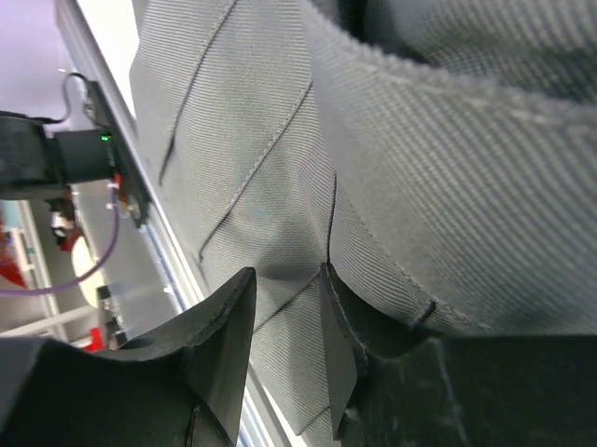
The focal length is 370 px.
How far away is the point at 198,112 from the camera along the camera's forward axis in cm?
16.3

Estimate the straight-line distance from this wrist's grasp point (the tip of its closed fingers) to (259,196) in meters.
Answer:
0.03

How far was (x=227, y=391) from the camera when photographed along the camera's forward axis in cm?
9.1

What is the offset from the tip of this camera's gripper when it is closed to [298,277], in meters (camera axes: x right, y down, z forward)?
(0.004, 0.002, 0.006)

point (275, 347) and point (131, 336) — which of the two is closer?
point (275, 347)

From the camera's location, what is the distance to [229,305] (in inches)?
3.93

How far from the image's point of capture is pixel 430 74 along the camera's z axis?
66 mm

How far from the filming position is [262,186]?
0.497 feet

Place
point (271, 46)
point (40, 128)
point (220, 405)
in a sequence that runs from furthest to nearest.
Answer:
point (40, 128), point (271, 46), point (220, 405)

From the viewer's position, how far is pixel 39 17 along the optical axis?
1.841 feet

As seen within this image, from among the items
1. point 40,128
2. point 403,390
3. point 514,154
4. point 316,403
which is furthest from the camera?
point 40,128

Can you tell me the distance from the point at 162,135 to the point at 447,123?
0.17 meters

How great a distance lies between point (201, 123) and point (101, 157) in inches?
13.18

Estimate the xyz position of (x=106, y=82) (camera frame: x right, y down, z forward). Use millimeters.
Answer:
(-238, -177, 448)

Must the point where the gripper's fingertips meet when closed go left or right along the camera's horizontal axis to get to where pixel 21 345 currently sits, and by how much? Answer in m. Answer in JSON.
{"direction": "left", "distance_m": 0.021}

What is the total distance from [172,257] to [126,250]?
237 millimetres

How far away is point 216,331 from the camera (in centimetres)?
8.2

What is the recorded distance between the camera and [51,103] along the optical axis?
685 mm

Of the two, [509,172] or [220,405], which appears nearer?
[509,172]

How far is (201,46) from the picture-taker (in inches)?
5.89

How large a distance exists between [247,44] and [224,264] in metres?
0.11

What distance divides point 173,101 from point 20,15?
1.886 ft

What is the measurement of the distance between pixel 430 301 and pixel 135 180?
1.302 ft

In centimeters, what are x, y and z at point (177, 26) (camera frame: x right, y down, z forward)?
(-5.3, -8.6, 15.7)

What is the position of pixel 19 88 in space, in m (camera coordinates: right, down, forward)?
(-0.488, -0.240, 0.632)

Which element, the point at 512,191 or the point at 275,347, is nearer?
the point at 512,191

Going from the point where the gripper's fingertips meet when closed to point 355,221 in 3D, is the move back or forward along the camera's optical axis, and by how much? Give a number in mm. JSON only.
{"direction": "back", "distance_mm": 35}
